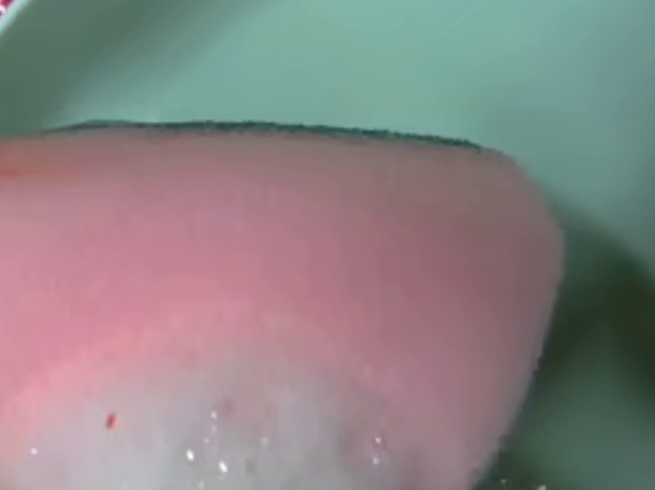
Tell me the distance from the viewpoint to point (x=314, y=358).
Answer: 7.2 centimeters
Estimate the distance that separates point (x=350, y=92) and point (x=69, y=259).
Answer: 4.9 centimeters
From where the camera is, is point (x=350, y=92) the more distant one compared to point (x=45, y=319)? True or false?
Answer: true
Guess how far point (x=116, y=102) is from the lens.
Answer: 10.6 centimeters
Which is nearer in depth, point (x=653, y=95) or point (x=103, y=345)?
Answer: point (x=103, y=345)
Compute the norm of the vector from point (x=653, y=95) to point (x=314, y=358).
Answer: 6.8 centimeters
